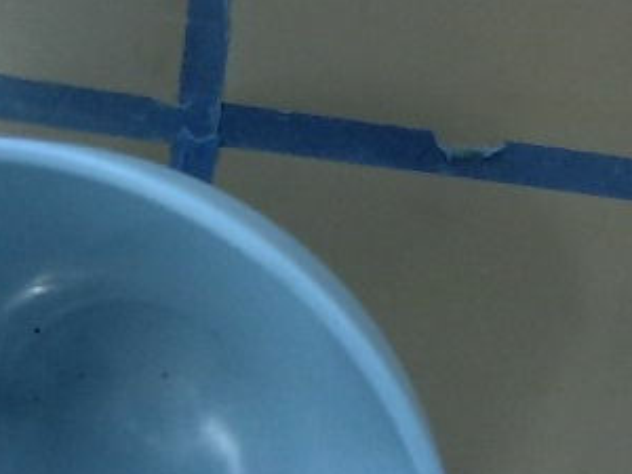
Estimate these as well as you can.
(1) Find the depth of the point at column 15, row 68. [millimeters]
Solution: It's 218 millimeters away.
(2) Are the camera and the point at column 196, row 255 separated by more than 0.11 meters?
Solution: Yes
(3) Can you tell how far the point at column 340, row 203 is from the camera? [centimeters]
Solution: I'd estimate 22.5 centimeters.
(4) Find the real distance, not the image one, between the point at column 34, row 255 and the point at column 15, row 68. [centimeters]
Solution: Around 4.9 centimeters.
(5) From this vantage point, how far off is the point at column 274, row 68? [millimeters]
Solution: Close to 218 millimeters.
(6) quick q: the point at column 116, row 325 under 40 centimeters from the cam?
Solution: Yes
